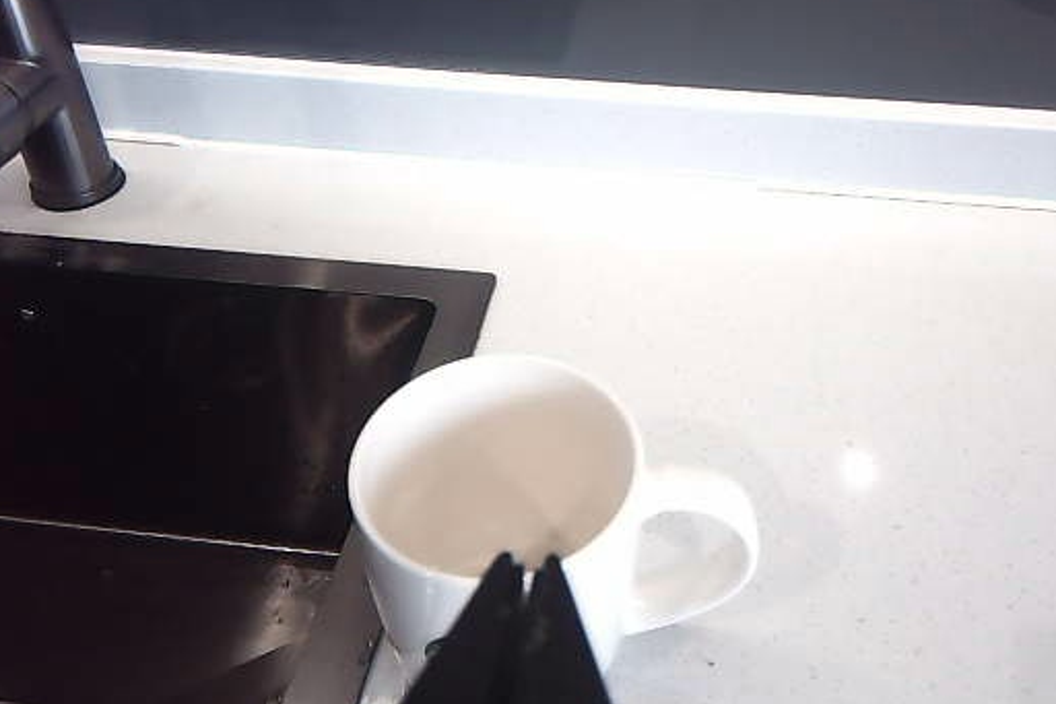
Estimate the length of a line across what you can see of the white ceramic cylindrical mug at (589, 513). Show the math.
Real span ≈ 12.3 cm
Edge pixels: (351, 496), (756, 526)
Apparent span = √((756 − 351)² + (526 − 496)²) = 406 px
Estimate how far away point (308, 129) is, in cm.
56.8
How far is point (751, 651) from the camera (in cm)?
32.7
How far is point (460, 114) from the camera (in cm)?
55.3
